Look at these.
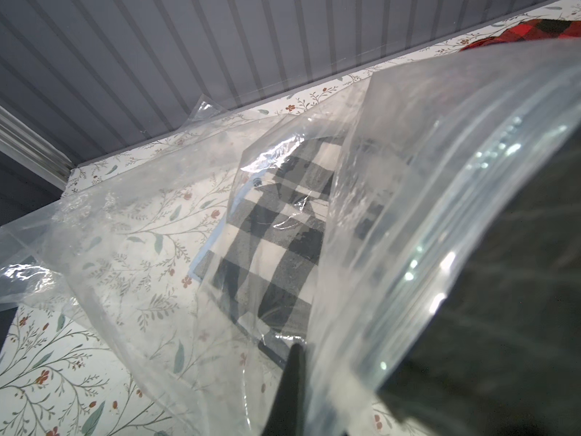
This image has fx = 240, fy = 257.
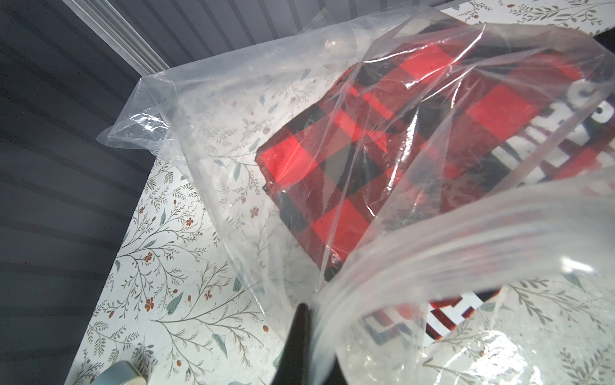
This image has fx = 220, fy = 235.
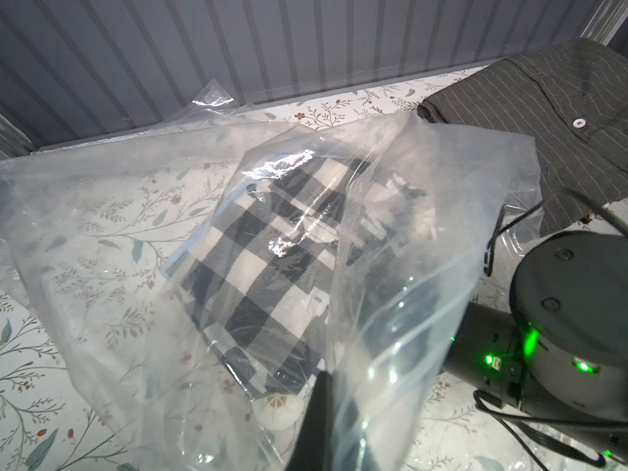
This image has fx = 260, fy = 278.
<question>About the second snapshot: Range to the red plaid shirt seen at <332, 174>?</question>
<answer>roughly 20.4 cm</answer>
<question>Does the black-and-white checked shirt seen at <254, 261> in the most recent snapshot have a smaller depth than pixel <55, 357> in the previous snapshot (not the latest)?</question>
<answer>yes</answer>
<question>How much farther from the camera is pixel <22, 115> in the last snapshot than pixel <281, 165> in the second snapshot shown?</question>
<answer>26.7 cm</answer>
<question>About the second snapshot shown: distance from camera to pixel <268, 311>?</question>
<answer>roughly 26.6 cm</answer>
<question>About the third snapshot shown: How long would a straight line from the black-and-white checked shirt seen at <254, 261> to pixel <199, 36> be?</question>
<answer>roughly 38.5 cm</answer>
